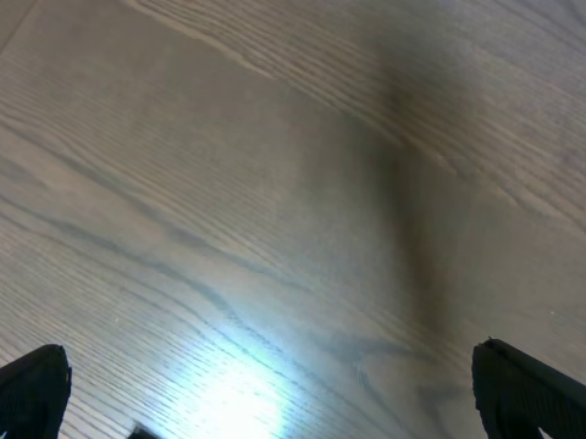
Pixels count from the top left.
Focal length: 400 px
Find the depth of the spot at [237, 351].
Roughly 401 millimetres.

What distance is there between the spot at [227, 410] and the spot at [150, 101]?
Roughly 339 millimetres in a straight line.

From where this photo was taken, how far away is the spot at [115, 311]?
It's about 407 millimetres away.

Looking at this photo, is the spot at [506, 409] or the spot at [343, 93] farther from where the picture was taken?
The spot at [343, 93] is more distant.

Is the spot at [227, 410] at less than 800 millimetres from the camera?
yes

please estimate depth for the spot at [150, 101]
It's about 439 millimetres away.

